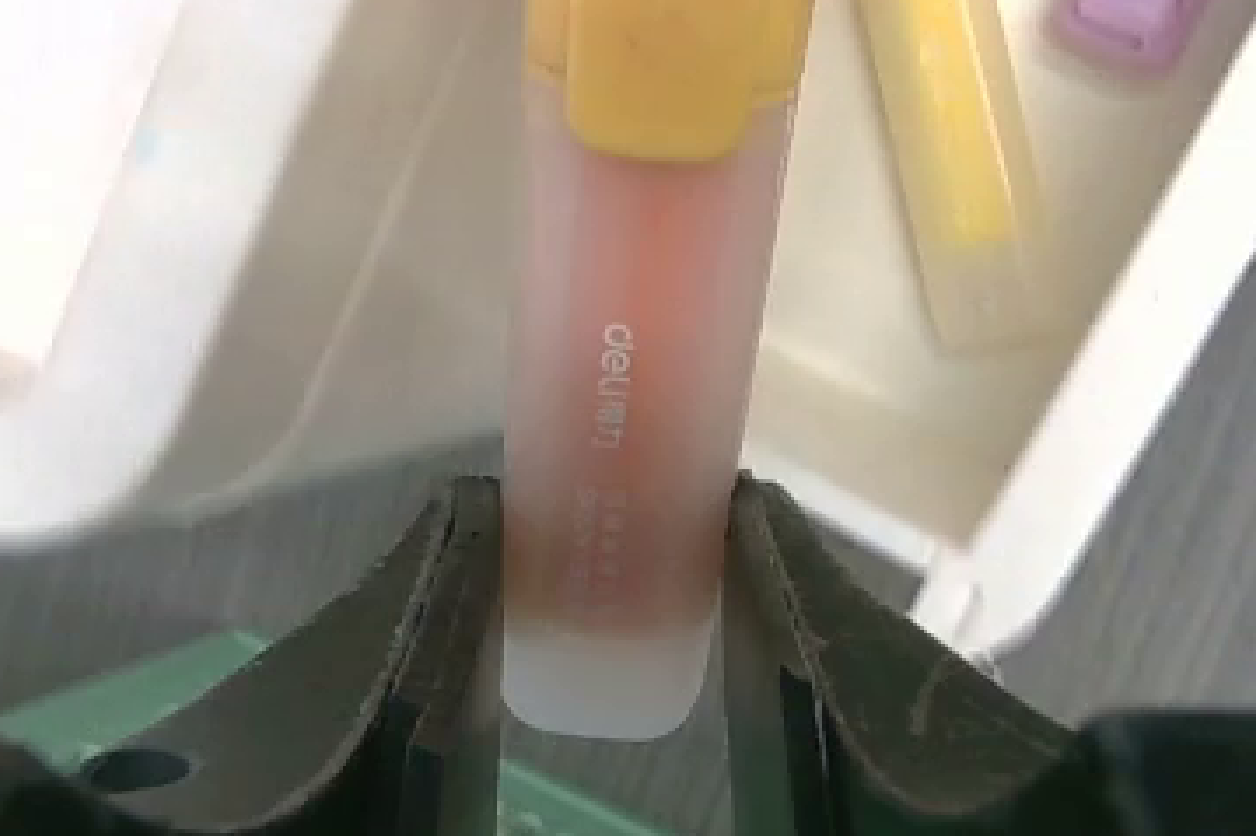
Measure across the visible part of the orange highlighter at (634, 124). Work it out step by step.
Actual size ≈ 2.1 cm
Endpoints: (527, 118), (789, 134)
Size in the image = √((789 − 527)² + (134 − 118)²) = 262 px
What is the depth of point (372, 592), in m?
0.103
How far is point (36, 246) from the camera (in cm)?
14.1
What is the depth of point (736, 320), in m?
0.122
